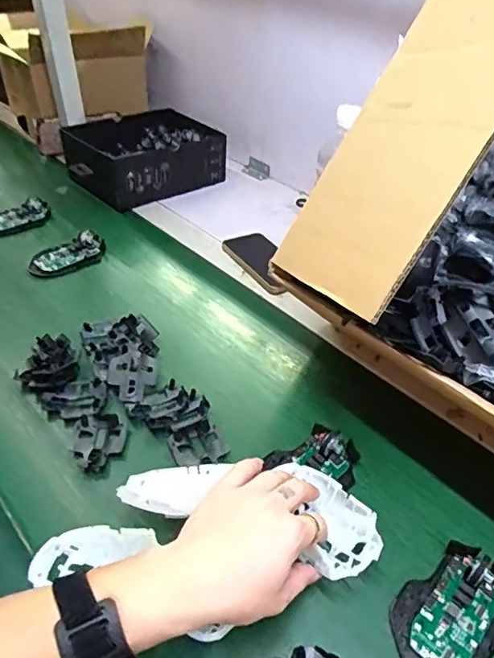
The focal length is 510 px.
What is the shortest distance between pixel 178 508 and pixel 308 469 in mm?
123

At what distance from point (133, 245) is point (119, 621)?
0.604 meters

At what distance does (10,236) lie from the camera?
2.677ft

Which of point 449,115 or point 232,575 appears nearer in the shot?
point 232,575

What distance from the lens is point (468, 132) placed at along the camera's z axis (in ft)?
1.213

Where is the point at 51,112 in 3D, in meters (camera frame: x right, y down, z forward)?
(-0.350, -0.388, 0.953)

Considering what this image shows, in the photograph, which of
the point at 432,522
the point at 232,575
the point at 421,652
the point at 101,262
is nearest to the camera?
the point at 232,575

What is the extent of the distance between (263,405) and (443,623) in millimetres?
263

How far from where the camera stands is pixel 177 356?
596 mm

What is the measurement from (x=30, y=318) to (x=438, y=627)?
1.905 feet

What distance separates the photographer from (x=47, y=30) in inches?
32.75

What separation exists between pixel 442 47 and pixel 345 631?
47.5cm

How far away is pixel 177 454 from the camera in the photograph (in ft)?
1.645

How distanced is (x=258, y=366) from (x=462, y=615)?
32.3cm

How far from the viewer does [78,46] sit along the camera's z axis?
897mm

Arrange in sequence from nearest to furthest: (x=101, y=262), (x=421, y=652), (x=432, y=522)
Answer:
1. (x=421, y=652)
2. (x=432, y=522)
3. (x=101, y=262)

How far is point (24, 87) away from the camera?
1.069m

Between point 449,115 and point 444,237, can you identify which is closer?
point 449,115

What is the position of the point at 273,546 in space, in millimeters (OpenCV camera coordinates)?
(18, 148, 338)

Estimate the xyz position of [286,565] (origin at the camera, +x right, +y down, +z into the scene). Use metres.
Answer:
(0.027, 0.161, 0.338)

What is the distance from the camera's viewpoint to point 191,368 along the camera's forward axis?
1.910ft

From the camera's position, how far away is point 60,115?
0.945 m

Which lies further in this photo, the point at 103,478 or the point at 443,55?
the point at 103,478
